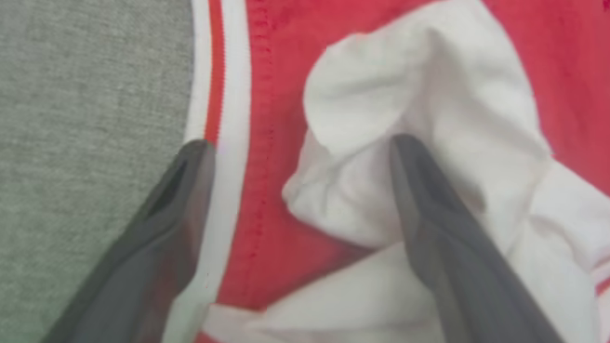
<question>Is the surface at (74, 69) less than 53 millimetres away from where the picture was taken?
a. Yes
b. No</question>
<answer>b. No</answer>
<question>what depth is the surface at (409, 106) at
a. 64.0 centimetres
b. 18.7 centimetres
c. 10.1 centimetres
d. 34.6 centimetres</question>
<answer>c. 10.1 centimetres</answer>
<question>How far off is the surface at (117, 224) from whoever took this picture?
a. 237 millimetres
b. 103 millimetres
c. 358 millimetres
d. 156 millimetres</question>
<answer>b. 103 millimetres</answer>
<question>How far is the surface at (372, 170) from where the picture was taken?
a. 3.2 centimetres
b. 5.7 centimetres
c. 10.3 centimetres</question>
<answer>c. 10.3 centimetres</answer>
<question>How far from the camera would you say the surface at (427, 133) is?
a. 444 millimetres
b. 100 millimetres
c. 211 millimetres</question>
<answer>b. 100 millimetres</answer>
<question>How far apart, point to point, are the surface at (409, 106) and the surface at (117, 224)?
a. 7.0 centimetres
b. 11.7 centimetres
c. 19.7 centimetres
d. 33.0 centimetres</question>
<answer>a. 7.0 centimetres</answer>
